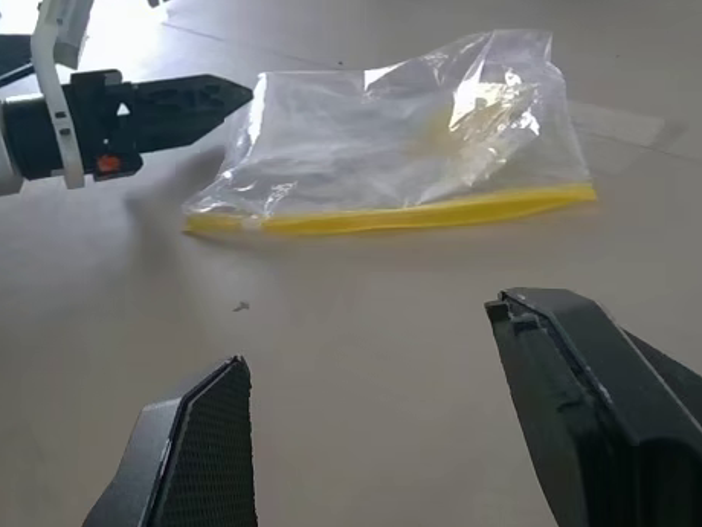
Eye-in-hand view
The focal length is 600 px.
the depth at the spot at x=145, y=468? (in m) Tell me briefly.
The depth at the spot at x=145, y=468 is 0.068 m.
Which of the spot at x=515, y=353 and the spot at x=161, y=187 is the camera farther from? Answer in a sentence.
Comparing the spot at x=161, y=187 and the spot at x=515, y=353, the more distant object is the spot at x=161, y=187.
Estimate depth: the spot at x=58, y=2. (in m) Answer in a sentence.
The picture puts the spot at x=58, y=2 at a depth of 0.341 m.
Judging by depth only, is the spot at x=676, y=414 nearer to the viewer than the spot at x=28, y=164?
yep
